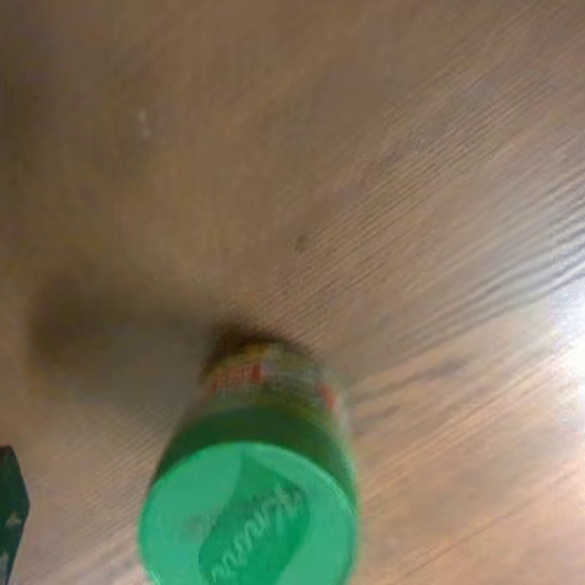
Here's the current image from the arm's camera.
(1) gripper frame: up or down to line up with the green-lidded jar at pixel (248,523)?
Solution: down
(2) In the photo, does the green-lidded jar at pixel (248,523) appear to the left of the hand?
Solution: yes
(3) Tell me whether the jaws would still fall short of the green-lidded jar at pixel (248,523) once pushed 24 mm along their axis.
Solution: yes
